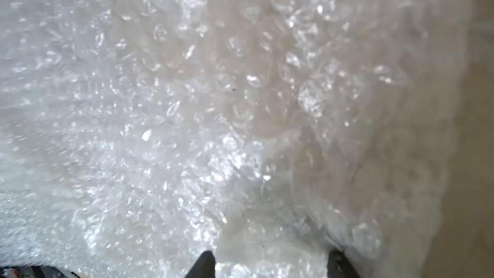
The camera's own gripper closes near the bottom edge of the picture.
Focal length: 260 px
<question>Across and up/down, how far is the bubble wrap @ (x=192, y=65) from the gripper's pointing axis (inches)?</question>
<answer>left: 1.1 inches; up: 2.5 inches</answer>
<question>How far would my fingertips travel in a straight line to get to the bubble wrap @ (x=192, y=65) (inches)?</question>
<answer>2.9 inches</answer>
